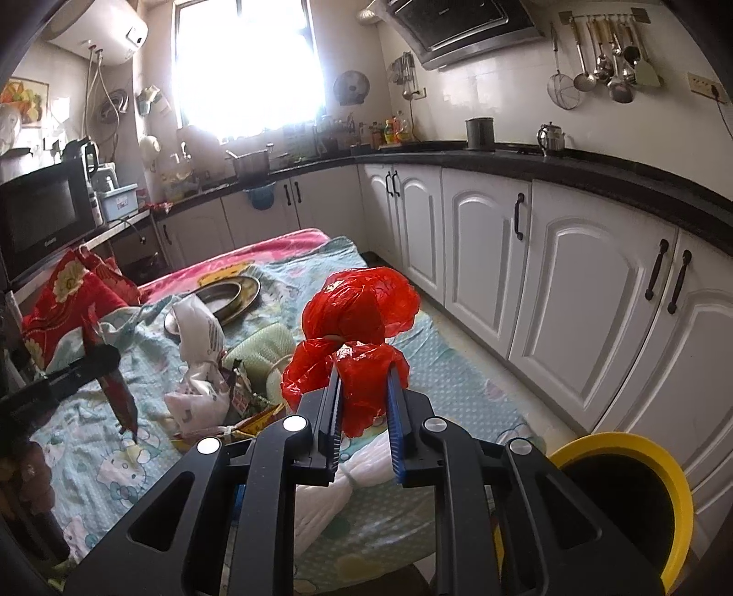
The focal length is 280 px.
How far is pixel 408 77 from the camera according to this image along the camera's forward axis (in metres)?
1.565

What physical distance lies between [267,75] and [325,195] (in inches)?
47.14

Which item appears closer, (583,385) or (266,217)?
(583,385)

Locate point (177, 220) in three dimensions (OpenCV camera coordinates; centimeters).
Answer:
(-109.2, -47.0, 133.6)

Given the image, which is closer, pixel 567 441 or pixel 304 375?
pixel 304 375

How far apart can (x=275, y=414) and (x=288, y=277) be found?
0.345 metres

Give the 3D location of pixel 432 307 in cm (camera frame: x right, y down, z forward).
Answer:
(33.2, 3.3, 134.1)

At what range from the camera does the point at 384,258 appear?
1.696 meters

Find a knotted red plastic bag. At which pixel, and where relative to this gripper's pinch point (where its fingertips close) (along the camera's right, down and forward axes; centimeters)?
(358, 321), offset (-0.4, -2.6, 2.1)

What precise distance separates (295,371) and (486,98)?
1.600 meters

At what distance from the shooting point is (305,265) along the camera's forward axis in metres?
0.554

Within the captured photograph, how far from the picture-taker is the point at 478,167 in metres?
0.709

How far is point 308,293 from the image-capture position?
0.460 meters

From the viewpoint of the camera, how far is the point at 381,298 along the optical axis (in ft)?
0.529

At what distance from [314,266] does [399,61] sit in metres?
2.065

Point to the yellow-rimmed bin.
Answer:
(642,500)

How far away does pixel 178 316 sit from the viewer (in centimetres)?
26.7

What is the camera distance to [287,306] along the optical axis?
43.2cm

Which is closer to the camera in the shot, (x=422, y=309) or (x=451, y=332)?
(x=451, y=332)
